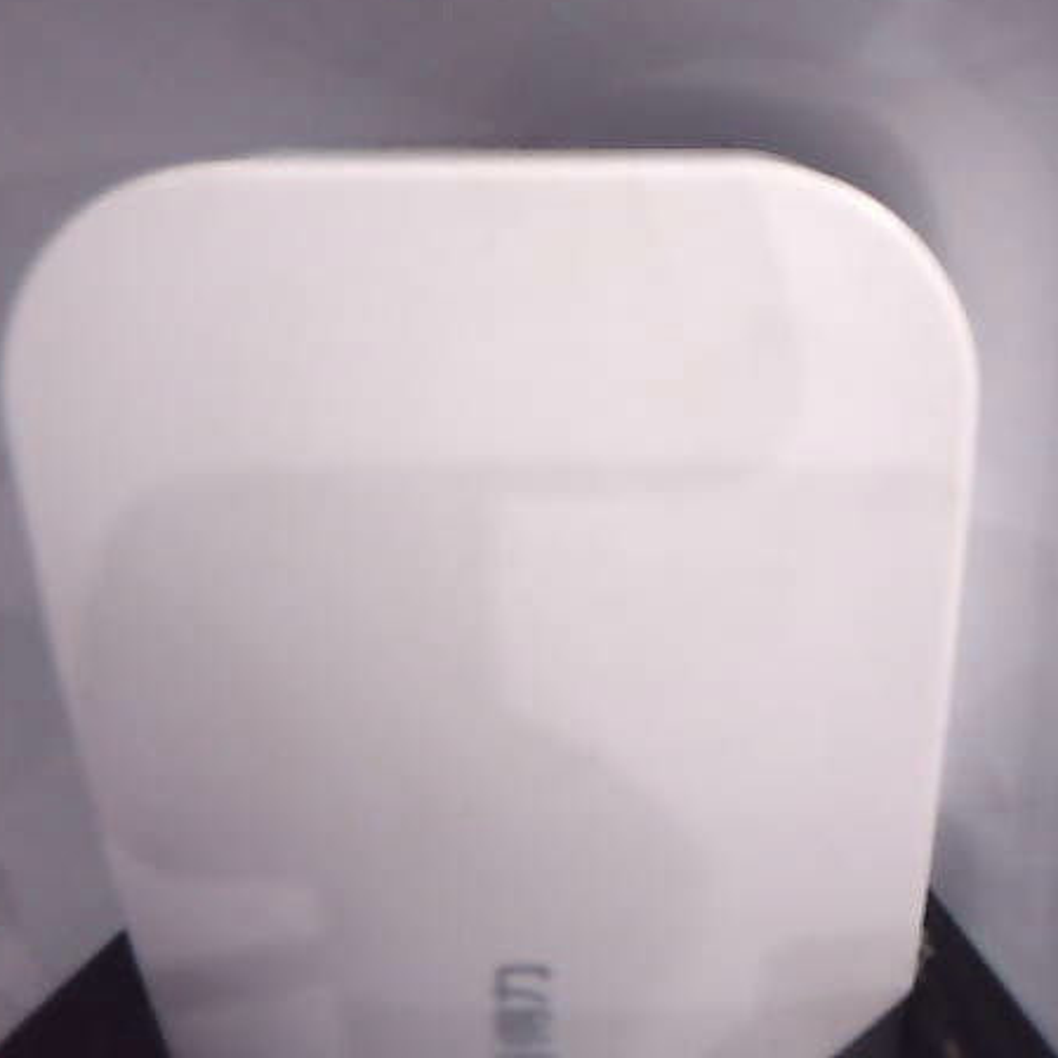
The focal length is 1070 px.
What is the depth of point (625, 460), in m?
0.072
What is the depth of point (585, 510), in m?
0.073
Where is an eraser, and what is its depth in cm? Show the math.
Location: (507, 566)
Edges: (45, 607), (957, 607)
Span in pixels = 957 - 45 = 912 px
Physical span ≈ 6.3 cm
Depth = focal length × physical span / span in pixels = 1070 × 6.3 / 912 = 7.4 cm
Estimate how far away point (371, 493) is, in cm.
7.2
